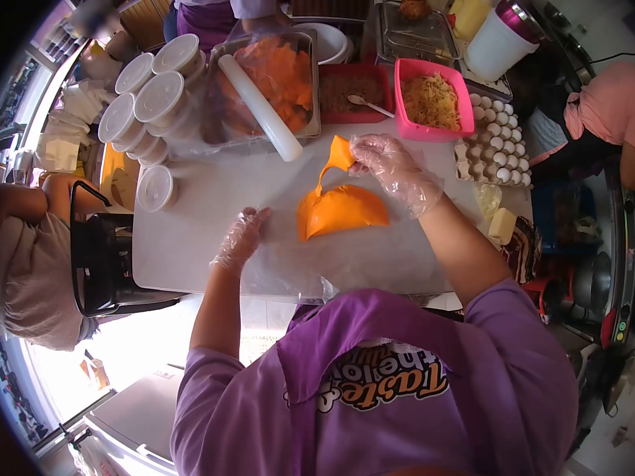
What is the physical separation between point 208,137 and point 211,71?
0.199m

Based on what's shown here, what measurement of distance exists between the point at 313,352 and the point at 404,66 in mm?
672

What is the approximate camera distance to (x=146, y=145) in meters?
0.427

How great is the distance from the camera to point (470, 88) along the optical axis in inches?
20.29

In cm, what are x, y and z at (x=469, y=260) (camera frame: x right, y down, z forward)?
(21.2, 3.1, 29.3)

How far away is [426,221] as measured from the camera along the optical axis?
32.3 cm

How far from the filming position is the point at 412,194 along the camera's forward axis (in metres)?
0.291

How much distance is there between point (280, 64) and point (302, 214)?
347 mm

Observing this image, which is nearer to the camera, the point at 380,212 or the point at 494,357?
the point at 494,357

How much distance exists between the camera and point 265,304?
1.249 m

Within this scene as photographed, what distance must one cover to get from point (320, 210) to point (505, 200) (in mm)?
533

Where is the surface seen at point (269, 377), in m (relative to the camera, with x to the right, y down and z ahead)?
(-0.056, 0.149, 0.229)

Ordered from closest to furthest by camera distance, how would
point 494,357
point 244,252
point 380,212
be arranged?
1. point 494,357
2. point 244,252
3. point 380,212

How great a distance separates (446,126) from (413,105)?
9.6 cm

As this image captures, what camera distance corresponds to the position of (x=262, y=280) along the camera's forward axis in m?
0.534

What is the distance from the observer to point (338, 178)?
22.04 inches

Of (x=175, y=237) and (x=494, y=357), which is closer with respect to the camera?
(x=494, y=357)

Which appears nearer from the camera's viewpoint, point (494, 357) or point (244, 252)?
point (494, 357)

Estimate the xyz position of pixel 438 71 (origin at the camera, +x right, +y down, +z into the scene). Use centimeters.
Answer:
(30.2, -44.7, 47.1)

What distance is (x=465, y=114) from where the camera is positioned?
1.498ft

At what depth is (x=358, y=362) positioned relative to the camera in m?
0.230

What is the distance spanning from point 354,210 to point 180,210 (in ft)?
1.427

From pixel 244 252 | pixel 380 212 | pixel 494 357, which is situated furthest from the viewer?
pixel 380 212
